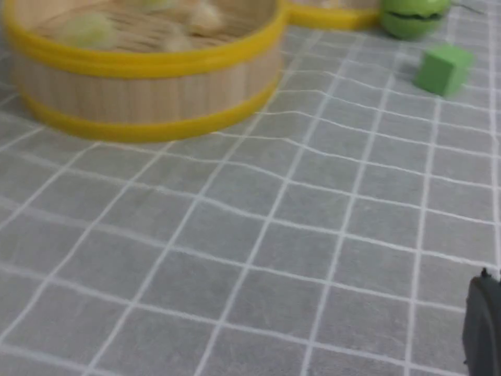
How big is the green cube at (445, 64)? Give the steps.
Actual size ≈ 4.7 cm
Endpoints: (433, 93), (453, 46)
Size in pixels = √((453 - 433)² + (93 - 46)²) = 51 px
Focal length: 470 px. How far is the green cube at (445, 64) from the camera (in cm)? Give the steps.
Depth = focal length · actual size / size in pixels = 470 · 4.7 / 51 = 43.3 cm
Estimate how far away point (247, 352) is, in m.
0.232
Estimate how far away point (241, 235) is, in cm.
29.0
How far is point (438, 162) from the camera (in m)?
0.363
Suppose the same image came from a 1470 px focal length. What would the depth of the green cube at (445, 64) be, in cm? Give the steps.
Depth = focal length · actual size / size in pixels = 1470 · 4.7 / 51 = 135.5 cm
